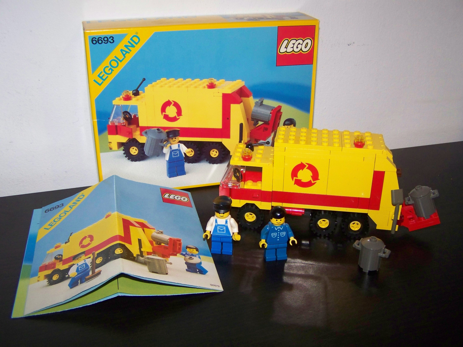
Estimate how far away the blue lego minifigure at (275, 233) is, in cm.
35.6
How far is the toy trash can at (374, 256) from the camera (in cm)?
35.1
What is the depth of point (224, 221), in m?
0.36
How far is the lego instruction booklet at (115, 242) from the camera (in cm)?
37.4
